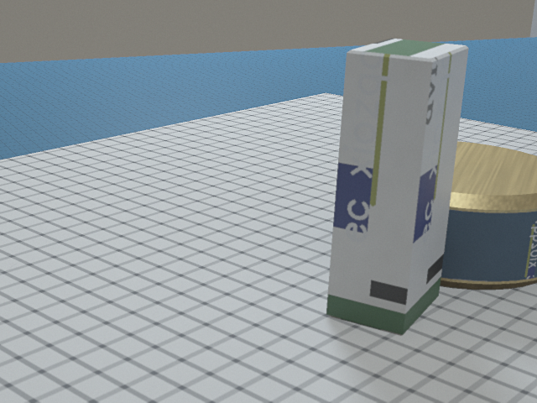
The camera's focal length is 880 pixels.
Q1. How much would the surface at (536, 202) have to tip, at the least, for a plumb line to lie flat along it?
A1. 45 deg

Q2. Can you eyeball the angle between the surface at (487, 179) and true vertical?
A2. 90 deg

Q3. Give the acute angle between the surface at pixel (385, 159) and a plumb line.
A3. 0 deg

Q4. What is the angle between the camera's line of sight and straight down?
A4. 72 deg

